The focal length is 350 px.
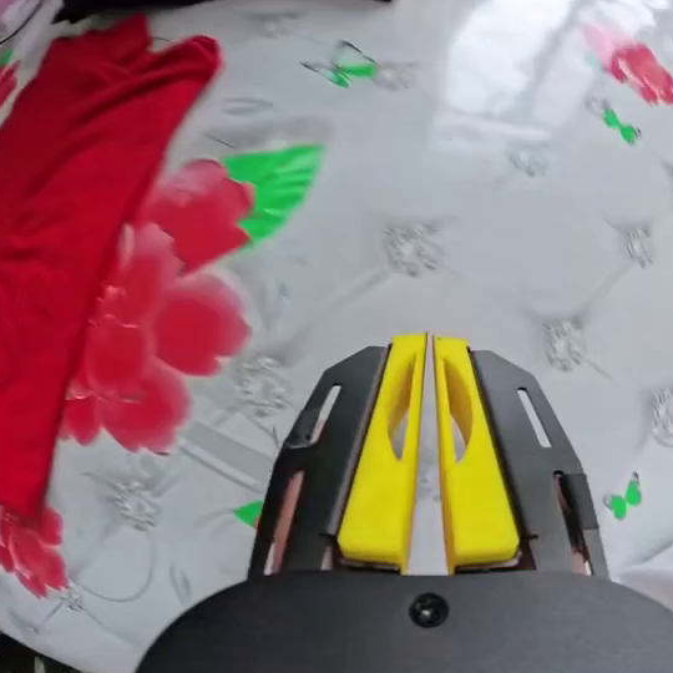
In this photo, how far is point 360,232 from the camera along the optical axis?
0.682 ft

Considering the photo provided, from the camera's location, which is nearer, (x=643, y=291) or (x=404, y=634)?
(x=404, y=634)

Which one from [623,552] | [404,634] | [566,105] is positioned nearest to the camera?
[404,634]

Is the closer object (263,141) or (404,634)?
(404,634)

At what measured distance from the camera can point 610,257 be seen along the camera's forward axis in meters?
0.202

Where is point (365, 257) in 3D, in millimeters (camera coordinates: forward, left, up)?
(206, -16, 47)

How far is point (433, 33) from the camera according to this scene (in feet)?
0.750

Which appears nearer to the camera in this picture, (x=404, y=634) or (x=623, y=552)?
(x=404, y=634)

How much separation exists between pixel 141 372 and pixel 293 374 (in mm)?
97

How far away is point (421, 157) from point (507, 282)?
102 millimetres

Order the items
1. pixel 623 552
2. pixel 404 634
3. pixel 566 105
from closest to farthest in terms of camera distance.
1. pixel 404 634
2. pixel 623 552
3. pixel 566 105

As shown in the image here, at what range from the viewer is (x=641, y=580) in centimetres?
16.5

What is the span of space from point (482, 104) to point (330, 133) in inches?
4.77

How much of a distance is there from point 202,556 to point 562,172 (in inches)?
14.47

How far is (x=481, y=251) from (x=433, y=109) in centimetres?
11.6

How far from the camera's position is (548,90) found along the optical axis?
22.1 centimetres

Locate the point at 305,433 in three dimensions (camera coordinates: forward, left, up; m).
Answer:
(0.087, 0.008, -0.024)

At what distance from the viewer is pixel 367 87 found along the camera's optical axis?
0.724 feet

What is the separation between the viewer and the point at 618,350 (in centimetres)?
19.5

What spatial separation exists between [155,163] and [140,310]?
9.8cm

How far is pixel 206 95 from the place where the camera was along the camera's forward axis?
0.223 m

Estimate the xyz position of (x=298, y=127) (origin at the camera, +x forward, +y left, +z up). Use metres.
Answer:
(0.217, 0.033, 0.139)

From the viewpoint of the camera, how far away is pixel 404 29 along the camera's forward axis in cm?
22.9
